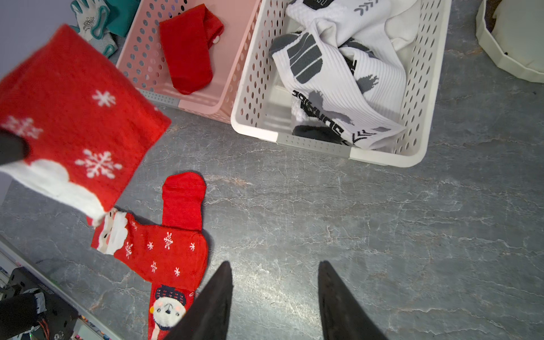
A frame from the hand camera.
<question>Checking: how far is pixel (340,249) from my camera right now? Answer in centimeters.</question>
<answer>About 26.0 centimeters.</answer>
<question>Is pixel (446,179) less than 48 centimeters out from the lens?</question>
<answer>Yes.</answer>
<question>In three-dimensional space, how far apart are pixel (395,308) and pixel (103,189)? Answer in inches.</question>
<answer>About 12.7 inches.</answer>
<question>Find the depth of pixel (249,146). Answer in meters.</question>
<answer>About 0.318 meters.</answer>
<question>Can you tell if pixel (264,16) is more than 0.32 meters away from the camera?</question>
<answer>No.</answer>
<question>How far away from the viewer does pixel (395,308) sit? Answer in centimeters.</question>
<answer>About 23.5 centimeters.</answer>
